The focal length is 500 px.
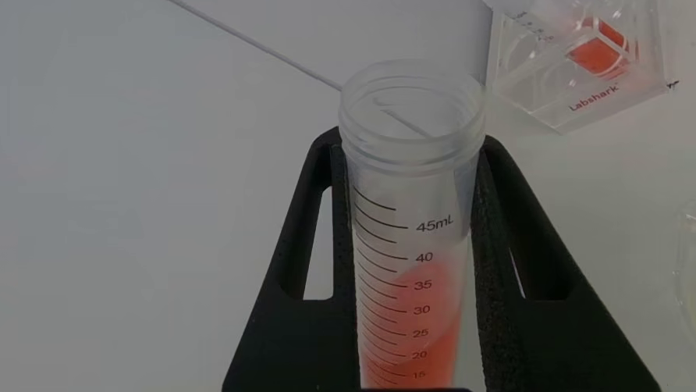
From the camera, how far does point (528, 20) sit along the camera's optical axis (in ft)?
0.949

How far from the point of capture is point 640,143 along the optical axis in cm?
31.0

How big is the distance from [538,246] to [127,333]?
0.845 ft

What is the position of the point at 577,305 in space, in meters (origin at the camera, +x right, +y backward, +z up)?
(0.035, -0.076, -0.016)

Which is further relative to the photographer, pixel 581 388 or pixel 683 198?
pixel 683 198

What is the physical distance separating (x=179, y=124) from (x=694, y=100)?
314 mm

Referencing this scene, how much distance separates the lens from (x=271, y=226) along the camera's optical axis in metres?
0.342

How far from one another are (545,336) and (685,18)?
32.9 cm

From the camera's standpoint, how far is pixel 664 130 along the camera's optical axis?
11.75 inches

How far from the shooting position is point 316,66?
1.273 ft

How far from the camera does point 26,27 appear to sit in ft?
0.932

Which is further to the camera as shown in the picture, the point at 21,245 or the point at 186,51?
the point at 186,51

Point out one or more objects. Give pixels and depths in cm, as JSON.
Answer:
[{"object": "test tube", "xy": [411, 237], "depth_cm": 11.9}]

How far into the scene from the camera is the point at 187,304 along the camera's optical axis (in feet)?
1.000

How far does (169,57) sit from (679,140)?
1.051 feet

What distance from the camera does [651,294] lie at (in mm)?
283

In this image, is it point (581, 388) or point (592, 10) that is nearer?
point (581, 388)

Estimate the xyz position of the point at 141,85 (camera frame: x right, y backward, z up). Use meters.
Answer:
(-0.128, -0.313, 0.069)
